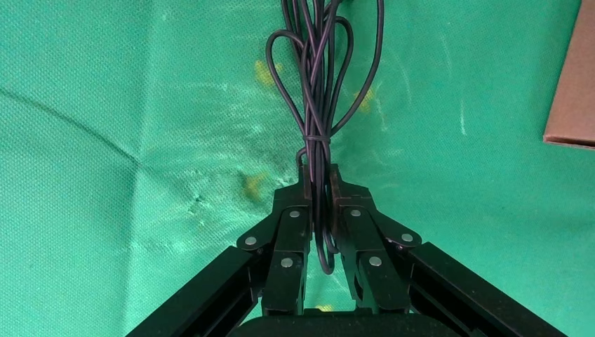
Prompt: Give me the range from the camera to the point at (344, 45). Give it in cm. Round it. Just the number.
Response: 16

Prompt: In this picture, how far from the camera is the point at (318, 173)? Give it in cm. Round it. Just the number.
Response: 14

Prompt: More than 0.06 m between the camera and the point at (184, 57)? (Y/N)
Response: Y

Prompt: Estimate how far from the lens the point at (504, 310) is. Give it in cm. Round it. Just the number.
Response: 7

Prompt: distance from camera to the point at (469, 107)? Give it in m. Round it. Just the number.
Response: 0.18

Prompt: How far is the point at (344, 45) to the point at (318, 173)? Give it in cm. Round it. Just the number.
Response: 7

